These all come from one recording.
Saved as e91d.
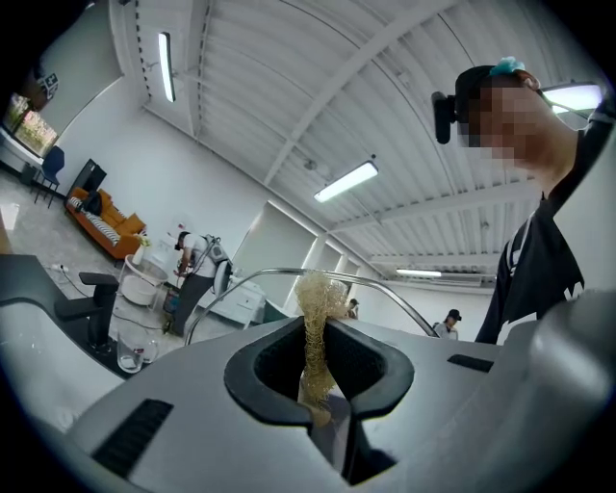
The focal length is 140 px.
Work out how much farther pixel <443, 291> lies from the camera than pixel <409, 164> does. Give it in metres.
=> 1.80 meters
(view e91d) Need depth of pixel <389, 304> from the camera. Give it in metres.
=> 4.36 meters
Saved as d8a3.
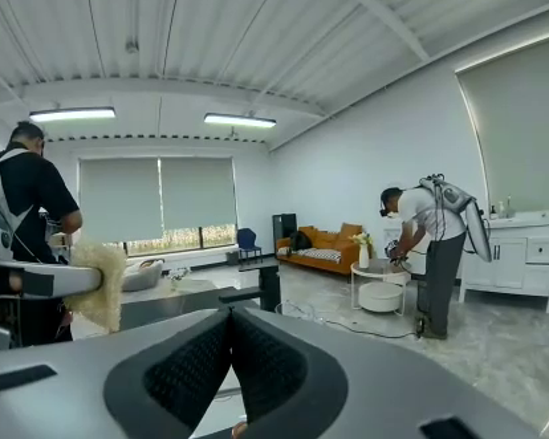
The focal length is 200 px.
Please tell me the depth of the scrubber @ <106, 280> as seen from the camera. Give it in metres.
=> 0.15 meters
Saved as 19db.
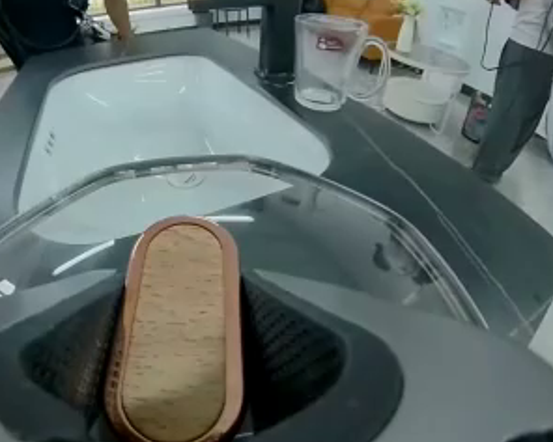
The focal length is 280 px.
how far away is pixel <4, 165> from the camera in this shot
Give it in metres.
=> 0.20 meters
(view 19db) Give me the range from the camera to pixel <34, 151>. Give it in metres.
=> 0.22 meters
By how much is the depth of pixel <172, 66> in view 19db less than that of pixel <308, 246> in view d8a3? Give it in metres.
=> 3.15 meters
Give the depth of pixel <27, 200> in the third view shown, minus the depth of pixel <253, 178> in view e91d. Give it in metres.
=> -2.58 meters
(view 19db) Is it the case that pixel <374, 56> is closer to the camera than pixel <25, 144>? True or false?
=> false
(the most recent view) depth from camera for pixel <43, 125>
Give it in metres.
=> 0.25 meters
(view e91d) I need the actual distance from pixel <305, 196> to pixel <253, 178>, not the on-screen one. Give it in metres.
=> 1.18 meters
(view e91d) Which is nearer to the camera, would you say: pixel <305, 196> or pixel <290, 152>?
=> pixel <290, 152>
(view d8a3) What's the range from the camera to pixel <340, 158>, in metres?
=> 3.41 meters
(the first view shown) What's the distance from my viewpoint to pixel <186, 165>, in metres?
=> 2.14 meters
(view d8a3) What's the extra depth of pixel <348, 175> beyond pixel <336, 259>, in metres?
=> 0.48 meters
